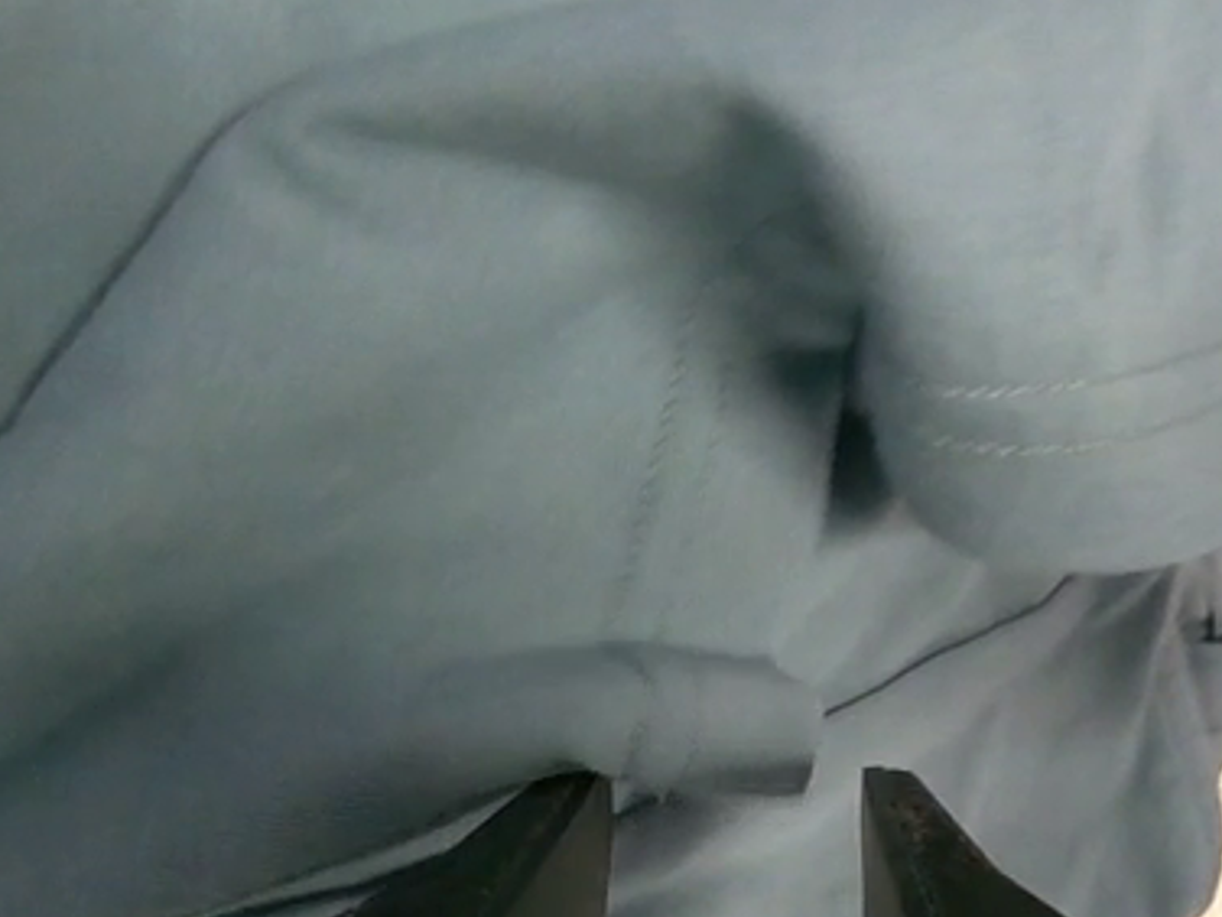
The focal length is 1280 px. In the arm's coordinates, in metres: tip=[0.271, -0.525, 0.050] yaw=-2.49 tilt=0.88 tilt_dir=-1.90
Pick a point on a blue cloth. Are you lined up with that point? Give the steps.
Blue cloth: pixel (401, 339)
Spot straight below the gripper: (648, 749)
Offset right in the image ≈ -0.026 m
Offset up in the image ≈ 0.054 m
Image right, in the arm's axes = (cos(yaw), sin(yaw)) = (cos(-2.49), sin(-2.49)) = (-0.795, -0.606)
Image up, in the arm's axes = (-sin(yaw), cos(yaw)) = (0.606, -0.795)
Move = offset right × image right + offset up × image up = -0.026 × (-0.795, -0.606) + 0.054 × (0.606, -0.795) = (0.053, -0.027) m
New position = tip + move = (0.271, -0.525) + (0.053, -0.027) = (0.324, -0.552) m
Distance to move = √(0.053² + (-0.027)²) = 0.059 m
Lined up (within 0.02 m)? 0.059 ≥ 0.02, so no
